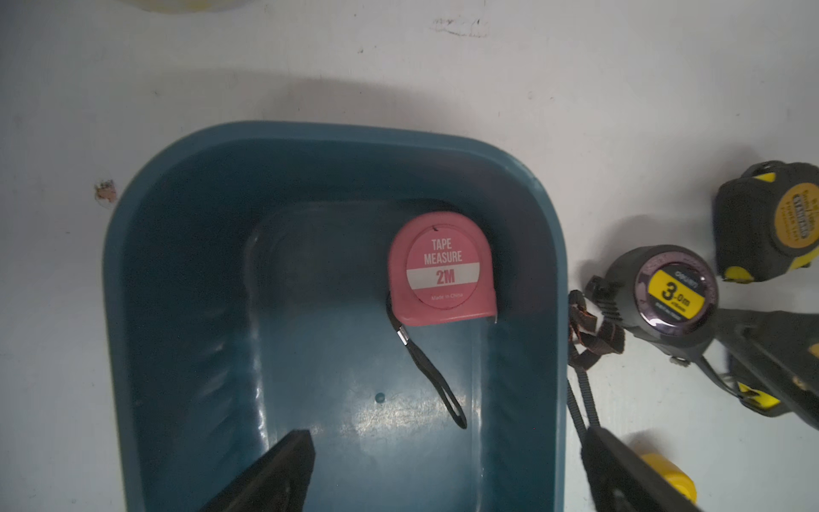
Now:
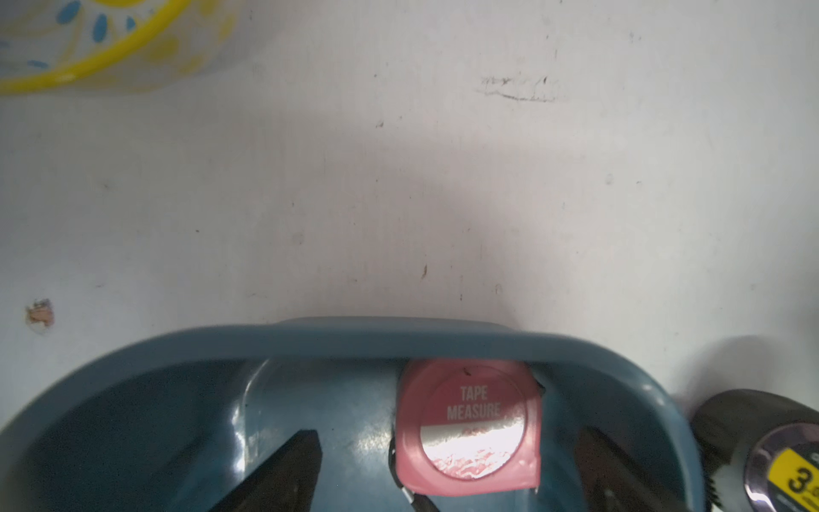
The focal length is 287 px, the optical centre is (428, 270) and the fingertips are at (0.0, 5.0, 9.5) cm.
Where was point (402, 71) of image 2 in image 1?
[374, 12]
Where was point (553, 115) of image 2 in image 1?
[486, 47]
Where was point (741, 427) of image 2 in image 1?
[631, 263]
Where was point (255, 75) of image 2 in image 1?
[266, 14]
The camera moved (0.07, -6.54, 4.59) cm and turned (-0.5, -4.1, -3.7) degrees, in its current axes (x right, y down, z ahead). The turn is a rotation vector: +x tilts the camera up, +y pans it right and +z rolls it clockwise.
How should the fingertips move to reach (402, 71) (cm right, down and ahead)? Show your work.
In image 1: (374, 12)
Lens distortion: small, but non-square pixels can throw off triangulation
Estimated depth ≈ 12.4 cm
Right of the camera ≈ -1.1 cm
Down from the camera ≈ -8.1 cm
From the fingertips = (right, down, depth) - fingertips = (-1.1, -8.1, 12.4) - (0.0, 5.0, 9.5) = (-1.1, -13.1, 2.9) cm
Would closing now pinch that exact spot? no
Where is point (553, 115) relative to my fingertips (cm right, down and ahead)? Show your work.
In image 1: (486, 47)
Lens distortion: small, but non-square pixels can throw off triangulation
Estimated depth ≈ 13.4 cm
Right of the camera ≈ 5.8 cm
Down from the camera ≈ -6.8 cm
From the fingertips = (right, down, depth) - fingertips = (5.8, -6.8, 13.4) - (0.0, 5.0, 9.5) = (5.8, -11.8, 3.9) cm
Would closing now pinch that exact spot? no
